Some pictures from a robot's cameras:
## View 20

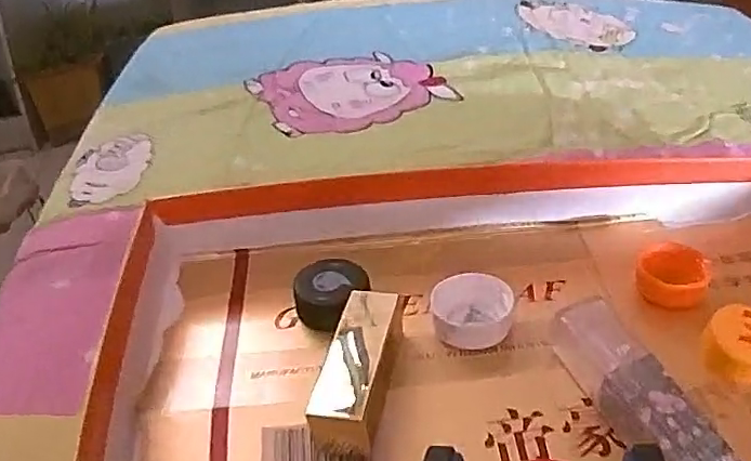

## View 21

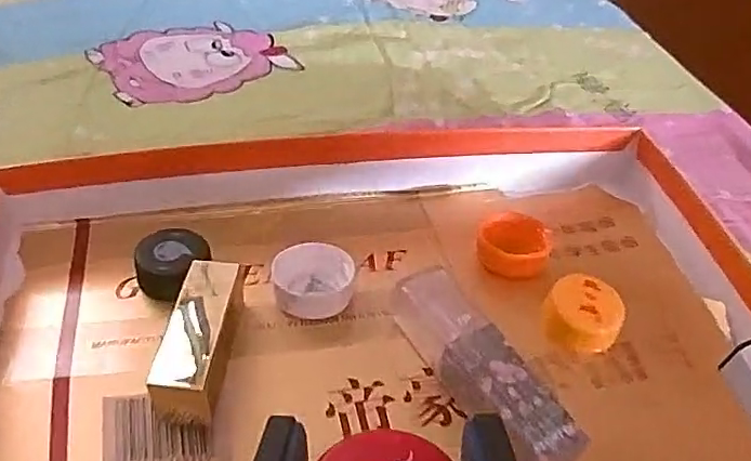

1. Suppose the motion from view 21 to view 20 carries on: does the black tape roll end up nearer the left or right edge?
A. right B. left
A.
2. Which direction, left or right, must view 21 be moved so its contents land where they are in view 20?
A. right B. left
A.
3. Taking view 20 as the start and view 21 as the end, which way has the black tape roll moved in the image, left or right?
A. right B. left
B.
